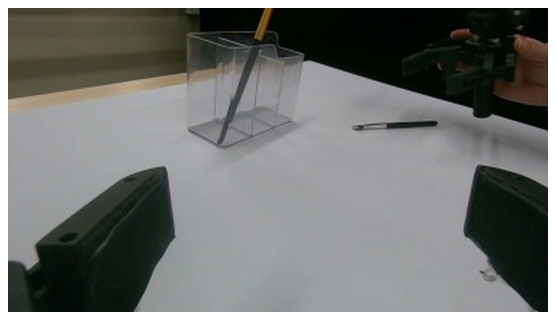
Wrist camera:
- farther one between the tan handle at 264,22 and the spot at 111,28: the spot at 111,28
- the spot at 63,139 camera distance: 295 millimeters
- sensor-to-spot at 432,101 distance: 590 millimeters
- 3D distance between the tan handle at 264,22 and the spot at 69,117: 223 millimeters
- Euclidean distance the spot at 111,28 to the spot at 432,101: 1442 millimeters
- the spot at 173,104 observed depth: 400 millimeters
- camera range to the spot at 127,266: 68 millimeters
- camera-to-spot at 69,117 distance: 331 millimeters
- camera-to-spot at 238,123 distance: 323 millimeters
